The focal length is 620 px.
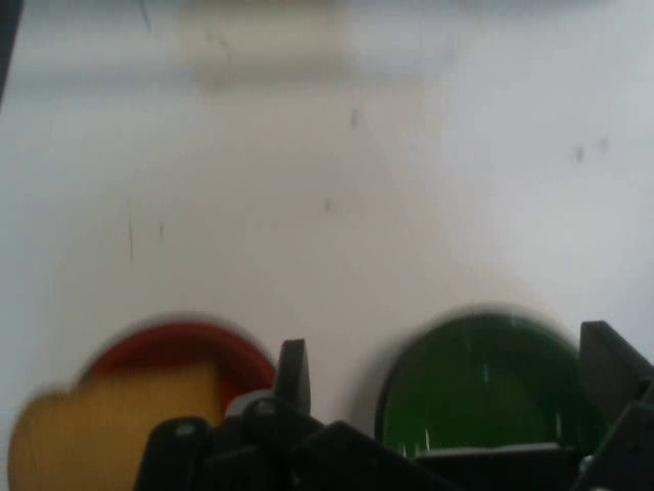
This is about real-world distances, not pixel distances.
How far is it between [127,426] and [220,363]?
68 mm

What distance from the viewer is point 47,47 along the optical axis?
0.527m

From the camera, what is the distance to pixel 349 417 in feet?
1.482

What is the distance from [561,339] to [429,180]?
15.8cm

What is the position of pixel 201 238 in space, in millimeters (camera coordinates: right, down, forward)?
(-99, -5, 484)

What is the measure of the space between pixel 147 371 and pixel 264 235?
0.136m

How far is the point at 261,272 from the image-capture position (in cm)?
47.6

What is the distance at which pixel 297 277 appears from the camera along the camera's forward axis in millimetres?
474

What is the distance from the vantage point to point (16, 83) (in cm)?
52.2

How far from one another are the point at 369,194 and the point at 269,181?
0.081 metres

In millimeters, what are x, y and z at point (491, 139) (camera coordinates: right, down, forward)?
(131, -85, 499)

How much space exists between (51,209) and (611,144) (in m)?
0.447

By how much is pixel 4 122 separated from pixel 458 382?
16.43 inches

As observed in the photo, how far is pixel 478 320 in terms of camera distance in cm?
41.2

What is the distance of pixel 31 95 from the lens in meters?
0.519

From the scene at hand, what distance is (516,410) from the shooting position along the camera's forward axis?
0.432m

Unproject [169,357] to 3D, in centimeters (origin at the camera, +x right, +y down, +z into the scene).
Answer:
(-10.5, 7.5, 41.2)

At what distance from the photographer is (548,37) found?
0.521 metres
